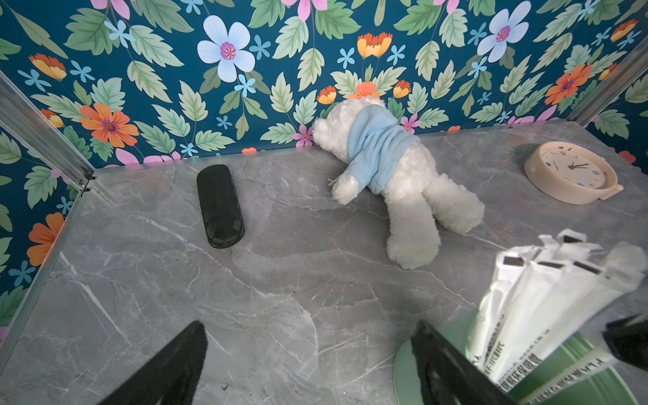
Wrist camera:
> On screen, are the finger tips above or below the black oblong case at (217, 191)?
The finger tips appear below the black oblong case at (217, 191) in the photo.
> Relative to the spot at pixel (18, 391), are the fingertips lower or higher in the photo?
The fingertips are higher in the photo.
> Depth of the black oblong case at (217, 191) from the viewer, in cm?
The depth is 39.1cm.
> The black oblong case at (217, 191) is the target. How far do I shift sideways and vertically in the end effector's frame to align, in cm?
It's 16.5cm to the left and 7.1cm down in the gripper's frame.
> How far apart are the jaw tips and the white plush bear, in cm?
roughly 30.7cm
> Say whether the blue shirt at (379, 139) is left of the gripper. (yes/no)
no
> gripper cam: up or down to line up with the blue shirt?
Head up to aim at the blue shirt.
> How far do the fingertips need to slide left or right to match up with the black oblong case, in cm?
16.5cm to the left, roughly.
